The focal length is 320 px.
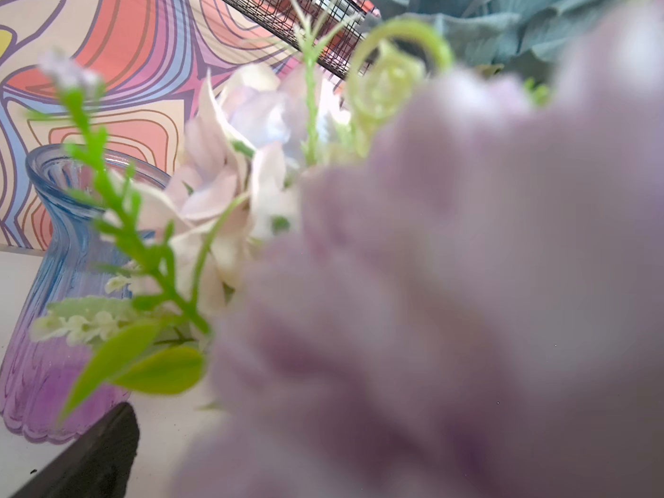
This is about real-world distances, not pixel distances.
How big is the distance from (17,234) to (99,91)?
0.226m

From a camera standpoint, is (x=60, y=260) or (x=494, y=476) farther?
(x=60, y=260)

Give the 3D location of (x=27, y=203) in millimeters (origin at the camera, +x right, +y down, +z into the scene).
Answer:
(-422, -59, 385)

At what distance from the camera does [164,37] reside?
388 millimetres

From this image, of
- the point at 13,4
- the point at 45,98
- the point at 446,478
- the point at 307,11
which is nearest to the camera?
the point at 446,478

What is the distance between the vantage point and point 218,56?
432 mm

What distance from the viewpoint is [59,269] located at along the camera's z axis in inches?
7.94

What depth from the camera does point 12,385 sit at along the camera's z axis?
0.219 m

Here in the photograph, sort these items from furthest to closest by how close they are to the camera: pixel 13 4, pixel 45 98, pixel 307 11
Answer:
1. pixel 307 11
2. pixel 45 98
3. pixel 13 4

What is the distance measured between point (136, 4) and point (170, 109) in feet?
0.388

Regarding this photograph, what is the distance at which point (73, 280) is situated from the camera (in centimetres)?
20.3

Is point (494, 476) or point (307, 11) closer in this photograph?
point (494, 476)

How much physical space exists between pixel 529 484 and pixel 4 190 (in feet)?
1.874

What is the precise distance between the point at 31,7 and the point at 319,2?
0.347 meters

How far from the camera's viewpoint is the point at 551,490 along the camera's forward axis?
6.1 cm

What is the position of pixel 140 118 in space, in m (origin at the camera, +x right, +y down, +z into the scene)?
(-0.274, -0.173, 0.415)

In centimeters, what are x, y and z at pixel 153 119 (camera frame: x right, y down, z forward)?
(-26.0, -17.5, 42.4)

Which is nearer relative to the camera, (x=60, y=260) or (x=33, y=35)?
(x=60, y=260)

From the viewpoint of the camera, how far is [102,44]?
14.03 inches

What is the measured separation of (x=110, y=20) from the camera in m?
0.350

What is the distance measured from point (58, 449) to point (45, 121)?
1.183 feet

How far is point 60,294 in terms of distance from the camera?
0.666 ft

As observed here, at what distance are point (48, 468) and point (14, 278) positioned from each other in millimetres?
435
